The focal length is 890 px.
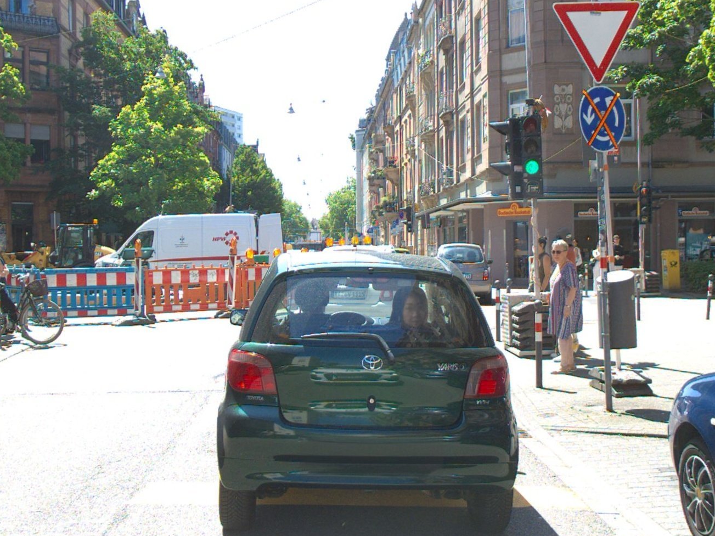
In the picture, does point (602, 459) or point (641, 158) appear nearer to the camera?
point (602, 459)

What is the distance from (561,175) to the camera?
3312 cm

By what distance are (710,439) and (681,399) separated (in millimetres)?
459

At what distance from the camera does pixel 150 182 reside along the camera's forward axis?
135ft

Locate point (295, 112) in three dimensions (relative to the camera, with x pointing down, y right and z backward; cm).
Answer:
(-834, -350, -4978)

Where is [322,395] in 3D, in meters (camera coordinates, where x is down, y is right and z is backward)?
(0.61, -0.18, -4.46)

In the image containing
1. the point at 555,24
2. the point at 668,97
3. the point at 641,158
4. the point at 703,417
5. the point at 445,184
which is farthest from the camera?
the point at 445,184

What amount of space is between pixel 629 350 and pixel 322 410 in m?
9.10

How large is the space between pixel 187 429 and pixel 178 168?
36.5 m

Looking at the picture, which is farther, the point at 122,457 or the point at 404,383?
the point at 122,457

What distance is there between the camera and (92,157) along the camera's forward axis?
4357 cm

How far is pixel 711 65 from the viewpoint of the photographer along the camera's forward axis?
17.5 meters

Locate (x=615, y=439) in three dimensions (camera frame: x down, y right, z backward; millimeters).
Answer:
(1343, 2121, -7359)

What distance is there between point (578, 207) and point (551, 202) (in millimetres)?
6233

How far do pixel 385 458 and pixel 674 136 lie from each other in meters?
31.5

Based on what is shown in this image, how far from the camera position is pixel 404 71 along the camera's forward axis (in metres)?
67.4

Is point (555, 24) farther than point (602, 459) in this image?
Yes

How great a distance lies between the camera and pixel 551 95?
33.1 meters

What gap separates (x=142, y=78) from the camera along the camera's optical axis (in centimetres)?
4349

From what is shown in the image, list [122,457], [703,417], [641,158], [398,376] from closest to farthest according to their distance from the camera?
[398,376]
[703,417]
[122,457]
[641,158]

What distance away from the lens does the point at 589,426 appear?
26.1 ft

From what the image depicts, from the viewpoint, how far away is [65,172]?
42248 mm

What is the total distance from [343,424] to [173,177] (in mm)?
36936
